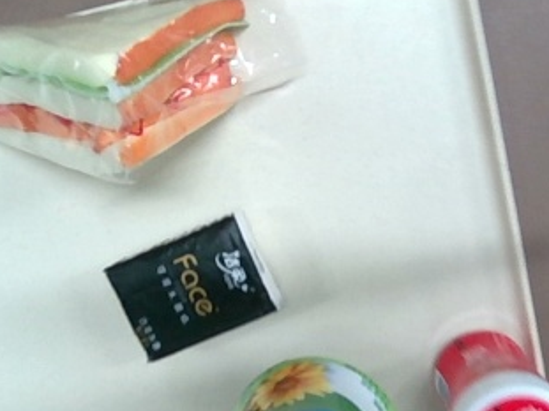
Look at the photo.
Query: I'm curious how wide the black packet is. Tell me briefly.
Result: Probably around 73 mm.
